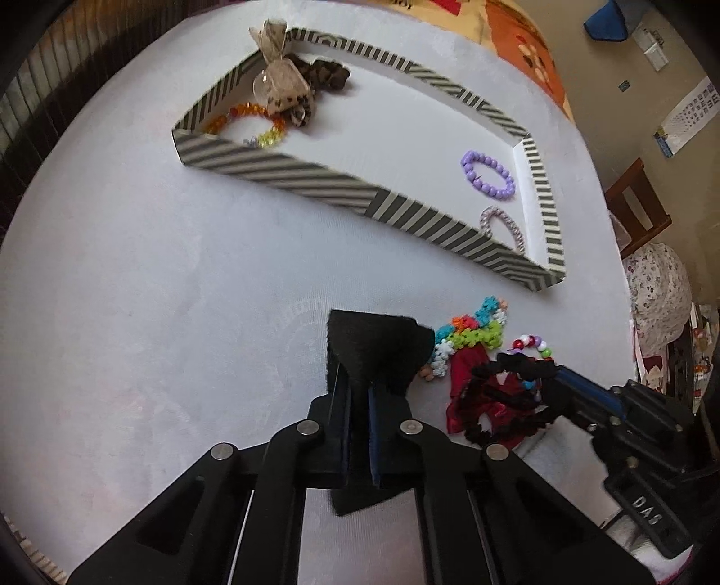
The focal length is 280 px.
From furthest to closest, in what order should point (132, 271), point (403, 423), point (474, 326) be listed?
point (474, 326), point (132, 271), point (403, 423)

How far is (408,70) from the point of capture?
236 millimetres

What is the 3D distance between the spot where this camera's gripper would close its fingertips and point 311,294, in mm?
58

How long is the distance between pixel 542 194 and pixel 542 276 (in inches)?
4.57

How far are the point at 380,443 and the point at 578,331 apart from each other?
298 millimetres

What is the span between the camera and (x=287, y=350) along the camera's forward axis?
150 mm

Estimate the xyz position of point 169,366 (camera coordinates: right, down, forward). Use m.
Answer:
(-0.107, 0.036, 0.126)

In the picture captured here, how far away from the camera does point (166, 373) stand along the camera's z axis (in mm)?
125

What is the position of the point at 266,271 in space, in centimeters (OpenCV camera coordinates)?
(-5.6, -1.8, 15.8)

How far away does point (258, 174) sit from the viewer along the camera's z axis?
0.162 m

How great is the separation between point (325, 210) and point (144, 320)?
13.7cm

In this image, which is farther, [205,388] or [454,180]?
[454,180]

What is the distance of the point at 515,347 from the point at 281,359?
178 millimetres

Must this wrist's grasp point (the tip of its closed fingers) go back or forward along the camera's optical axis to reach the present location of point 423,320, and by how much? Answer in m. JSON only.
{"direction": "forward", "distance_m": 0.051}

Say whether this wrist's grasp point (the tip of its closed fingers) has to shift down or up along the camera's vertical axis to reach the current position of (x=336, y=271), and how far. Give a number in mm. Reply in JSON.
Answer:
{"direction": "up", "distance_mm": 54}

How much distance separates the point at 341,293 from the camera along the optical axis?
169 millimetres

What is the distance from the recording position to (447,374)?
0.571 ft

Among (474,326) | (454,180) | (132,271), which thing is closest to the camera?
(132,271)

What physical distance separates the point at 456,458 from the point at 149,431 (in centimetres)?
15.8

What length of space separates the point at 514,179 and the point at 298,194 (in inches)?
10.06

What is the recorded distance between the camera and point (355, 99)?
0.723ft

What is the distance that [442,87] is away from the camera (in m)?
0.249

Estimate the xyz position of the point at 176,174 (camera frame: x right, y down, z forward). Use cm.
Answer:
(-13.3, -9.2, 15.2)

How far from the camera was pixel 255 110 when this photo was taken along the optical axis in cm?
18.0

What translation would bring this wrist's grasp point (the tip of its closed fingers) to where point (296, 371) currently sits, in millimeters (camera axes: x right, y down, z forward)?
(-35, 4, 18)

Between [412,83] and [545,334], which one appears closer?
[545,334]

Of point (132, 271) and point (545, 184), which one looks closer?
point (132, 271)
